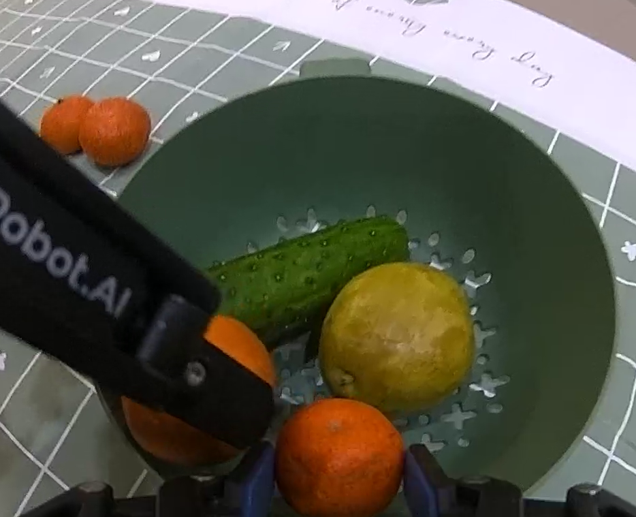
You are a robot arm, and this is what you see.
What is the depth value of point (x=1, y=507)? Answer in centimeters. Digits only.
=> 20.3
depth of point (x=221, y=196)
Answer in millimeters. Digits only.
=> 240
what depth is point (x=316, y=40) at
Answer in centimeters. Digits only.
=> 37.5
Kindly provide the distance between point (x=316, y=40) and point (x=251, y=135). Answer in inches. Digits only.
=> 7.2
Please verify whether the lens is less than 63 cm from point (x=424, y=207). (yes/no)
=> yes
